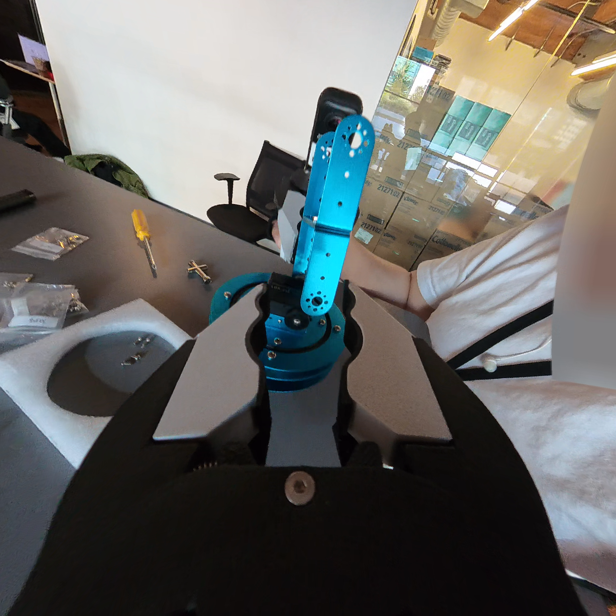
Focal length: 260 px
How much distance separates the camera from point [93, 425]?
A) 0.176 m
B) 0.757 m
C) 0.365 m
A)
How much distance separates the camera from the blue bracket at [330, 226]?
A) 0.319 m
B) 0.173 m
B)
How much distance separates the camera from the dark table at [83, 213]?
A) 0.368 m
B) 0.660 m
A)
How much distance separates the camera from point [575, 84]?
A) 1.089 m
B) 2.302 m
B)
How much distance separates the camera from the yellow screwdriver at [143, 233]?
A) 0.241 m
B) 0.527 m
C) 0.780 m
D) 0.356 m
D)
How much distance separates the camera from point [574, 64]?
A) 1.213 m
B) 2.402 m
B)
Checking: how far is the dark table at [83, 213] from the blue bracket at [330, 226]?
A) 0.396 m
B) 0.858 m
A)
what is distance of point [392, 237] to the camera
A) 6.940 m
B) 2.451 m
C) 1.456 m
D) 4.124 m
B)
